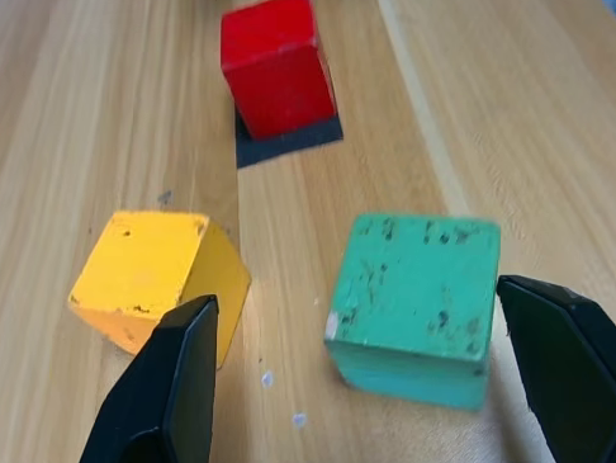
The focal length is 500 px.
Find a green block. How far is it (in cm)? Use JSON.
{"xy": [415, 307], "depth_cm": 12.3}
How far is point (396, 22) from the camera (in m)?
0.251
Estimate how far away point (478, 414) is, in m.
0.143
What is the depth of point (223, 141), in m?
0.238
